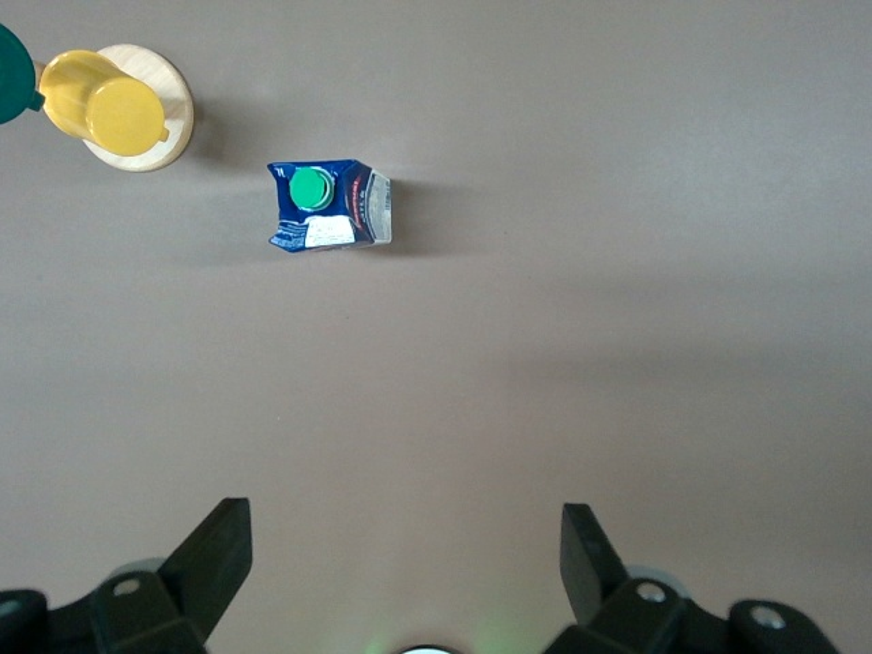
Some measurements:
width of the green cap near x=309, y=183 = 32 millimeters
